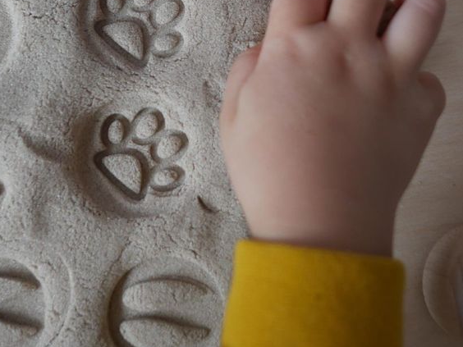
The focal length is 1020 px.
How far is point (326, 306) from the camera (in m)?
0.267
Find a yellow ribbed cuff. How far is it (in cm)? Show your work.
Location: (316, 321)
Edges: (229, 296), (401, 345)
Size in the image = √((401 − 229)² + (345 − 296)²) = 179 px
Real size ≈ 4.7 cm
Distance = focal length × real size ÷ size in the image = 1020 × 4.7 ÷ 179 = 26.8 cm
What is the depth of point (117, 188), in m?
0.327
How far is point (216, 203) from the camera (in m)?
0.323
